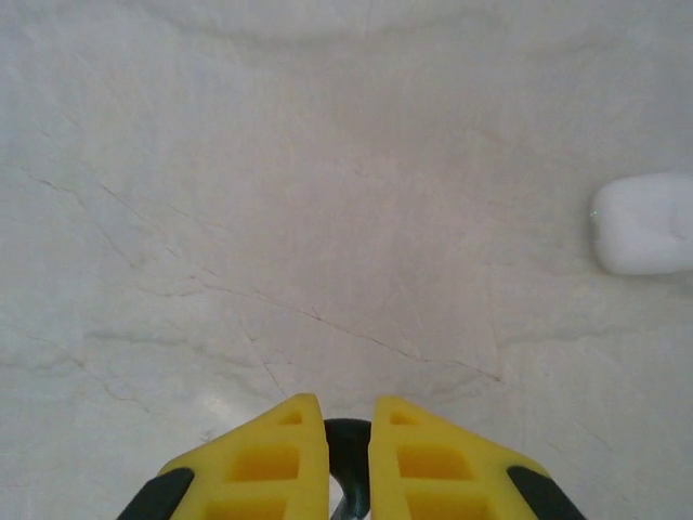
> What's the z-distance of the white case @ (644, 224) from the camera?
18.5 centimeters
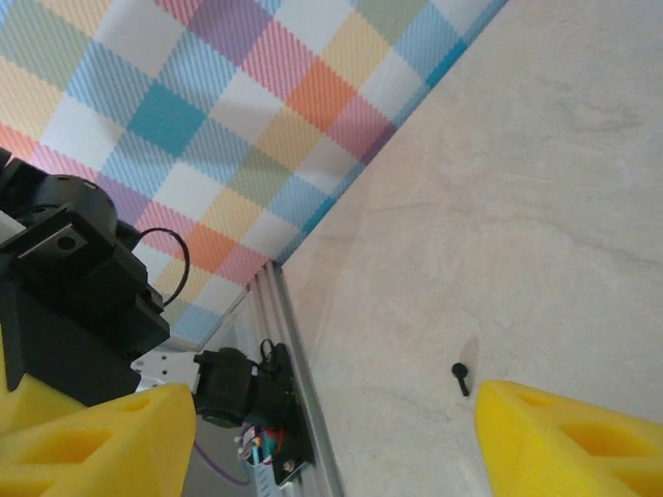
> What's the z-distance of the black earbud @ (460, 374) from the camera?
39.1 centimeters
